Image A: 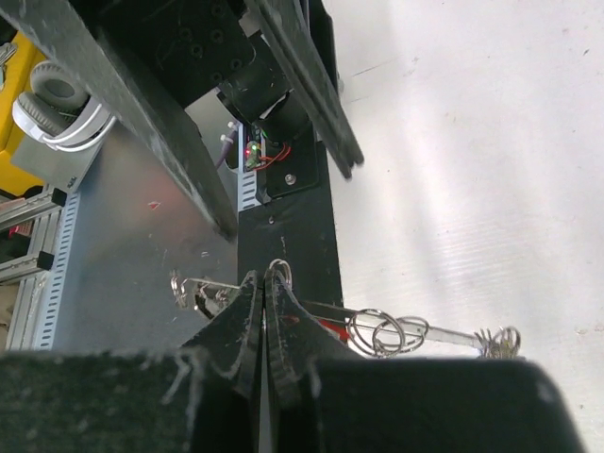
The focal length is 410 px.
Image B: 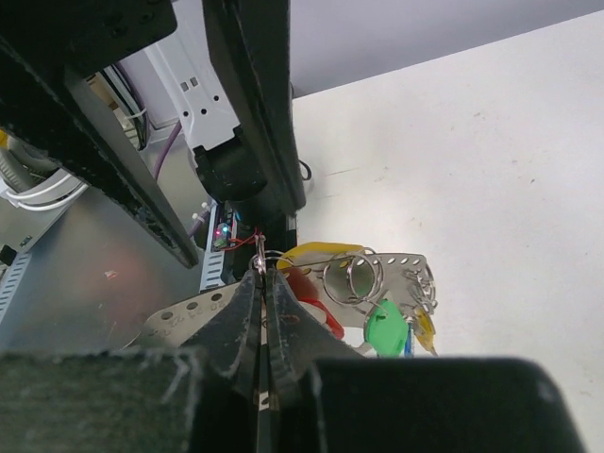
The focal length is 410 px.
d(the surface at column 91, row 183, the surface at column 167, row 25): 5.4 cm
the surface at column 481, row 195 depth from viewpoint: 47.7 cm
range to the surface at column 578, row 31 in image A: 43.1 cm
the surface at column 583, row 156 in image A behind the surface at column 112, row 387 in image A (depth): 35.4 cm
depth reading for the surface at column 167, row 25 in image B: 12.2 cm
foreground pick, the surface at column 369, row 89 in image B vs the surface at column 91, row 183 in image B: the surface at column 91, row 183 in image B
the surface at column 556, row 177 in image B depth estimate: 46.5 cm
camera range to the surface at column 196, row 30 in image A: 15.5 cm
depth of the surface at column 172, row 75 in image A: 16.4 cm
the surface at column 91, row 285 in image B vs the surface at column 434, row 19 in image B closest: the surface at column 91, row 285 in image B
